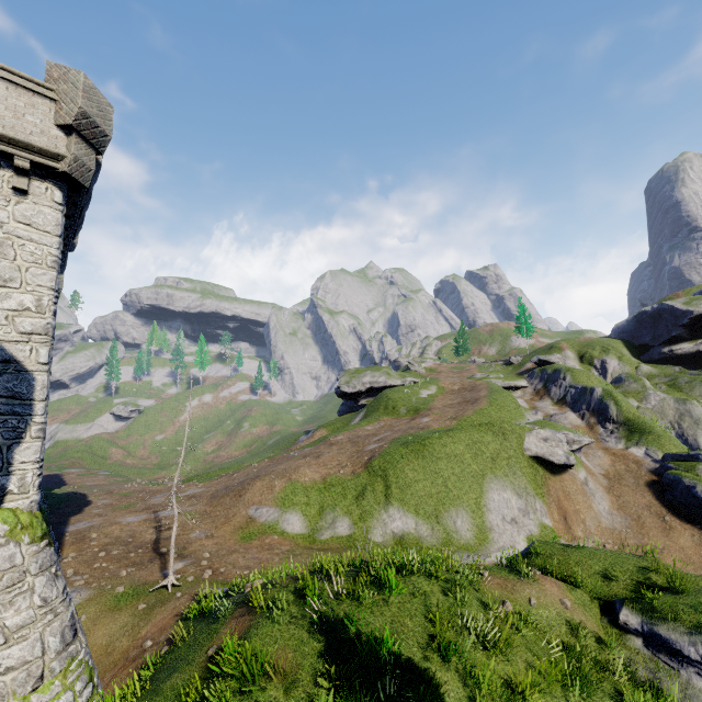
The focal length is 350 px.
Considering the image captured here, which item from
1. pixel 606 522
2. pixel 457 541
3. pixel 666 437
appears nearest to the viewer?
pixel 457 541

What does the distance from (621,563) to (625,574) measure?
574 mm

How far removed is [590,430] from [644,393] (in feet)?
50.8

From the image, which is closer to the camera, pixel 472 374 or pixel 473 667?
pixel 473 667

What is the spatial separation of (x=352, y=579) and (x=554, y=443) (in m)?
20.1

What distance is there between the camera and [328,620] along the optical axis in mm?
9047

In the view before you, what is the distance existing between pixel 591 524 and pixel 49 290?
30.3 meters

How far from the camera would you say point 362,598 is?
31.8 ft

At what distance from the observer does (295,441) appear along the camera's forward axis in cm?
6581

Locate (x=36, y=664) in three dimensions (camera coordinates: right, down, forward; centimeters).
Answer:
(-730, 727, 815)

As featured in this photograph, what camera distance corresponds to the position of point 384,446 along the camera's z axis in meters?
27.7

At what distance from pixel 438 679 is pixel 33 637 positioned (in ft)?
31.1

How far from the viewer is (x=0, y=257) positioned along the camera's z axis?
9.70 m

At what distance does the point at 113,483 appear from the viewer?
42.5 meters

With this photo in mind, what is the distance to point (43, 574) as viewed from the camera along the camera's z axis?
8.98m

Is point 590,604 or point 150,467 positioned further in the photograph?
point 150,467

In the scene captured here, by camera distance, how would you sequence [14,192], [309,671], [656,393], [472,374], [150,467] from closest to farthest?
1. [309,671]
2. [14,192]
3. [656,393]
4. [472,374]
5. [150,467]

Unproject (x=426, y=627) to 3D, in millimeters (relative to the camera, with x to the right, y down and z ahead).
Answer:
(1920, 7077, 8969)

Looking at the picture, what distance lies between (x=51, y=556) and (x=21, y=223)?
9.31 metres

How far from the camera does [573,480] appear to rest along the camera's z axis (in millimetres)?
24281

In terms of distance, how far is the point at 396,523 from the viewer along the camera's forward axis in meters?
21.9

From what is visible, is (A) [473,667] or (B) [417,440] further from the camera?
(B) [417,440]

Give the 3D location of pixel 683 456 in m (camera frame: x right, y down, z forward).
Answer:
(24.08, 7.66, 25.39)
